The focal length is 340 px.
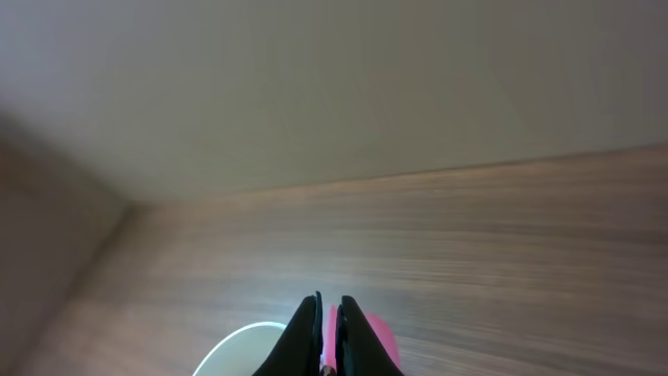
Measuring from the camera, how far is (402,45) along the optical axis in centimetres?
34.7

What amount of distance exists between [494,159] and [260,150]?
355mm

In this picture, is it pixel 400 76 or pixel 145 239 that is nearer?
pixel 400 76

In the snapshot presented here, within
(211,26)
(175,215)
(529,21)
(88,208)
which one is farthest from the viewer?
(88,208)

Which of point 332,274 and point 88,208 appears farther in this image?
point 88,208

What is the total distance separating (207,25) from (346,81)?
176 mm

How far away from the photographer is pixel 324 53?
1.251 feet

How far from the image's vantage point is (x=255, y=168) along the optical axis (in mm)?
618

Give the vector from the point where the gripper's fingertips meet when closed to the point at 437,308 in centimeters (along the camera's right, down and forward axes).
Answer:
(11.6, 9.5, 26.8)

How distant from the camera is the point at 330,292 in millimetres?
444

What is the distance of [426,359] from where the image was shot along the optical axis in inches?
13.28

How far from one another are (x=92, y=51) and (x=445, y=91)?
49.6 cm

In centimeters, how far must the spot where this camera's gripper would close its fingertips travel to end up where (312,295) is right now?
39.2

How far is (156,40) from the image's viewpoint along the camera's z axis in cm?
43.6

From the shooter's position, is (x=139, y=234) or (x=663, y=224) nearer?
(x=663, y=224)

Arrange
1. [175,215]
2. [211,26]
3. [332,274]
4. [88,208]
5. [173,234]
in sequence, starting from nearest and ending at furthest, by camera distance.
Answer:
[211,26]
[332,274]
[173,234]
[175,215]
[88,208]

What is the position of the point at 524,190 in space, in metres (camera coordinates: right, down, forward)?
(0.228, 0.004, 0.396)

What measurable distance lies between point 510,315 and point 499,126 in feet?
0.680

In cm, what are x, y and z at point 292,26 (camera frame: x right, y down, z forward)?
(-4.1, -17.4, 36.5)

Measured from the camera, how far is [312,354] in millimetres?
64

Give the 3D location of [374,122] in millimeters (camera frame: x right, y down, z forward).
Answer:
(57, -85, 444)

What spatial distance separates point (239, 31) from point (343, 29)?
0.413 ft

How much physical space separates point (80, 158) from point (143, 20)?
0.554m

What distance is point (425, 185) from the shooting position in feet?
1.557

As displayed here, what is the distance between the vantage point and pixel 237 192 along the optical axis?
2.341 feet

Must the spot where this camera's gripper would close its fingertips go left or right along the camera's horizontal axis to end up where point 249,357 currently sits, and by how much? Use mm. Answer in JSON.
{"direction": "left", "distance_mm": 85}

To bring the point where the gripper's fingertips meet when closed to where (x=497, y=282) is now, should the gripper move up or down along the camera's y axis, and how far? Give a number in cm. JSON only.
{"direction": "down", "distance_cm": 6.4}
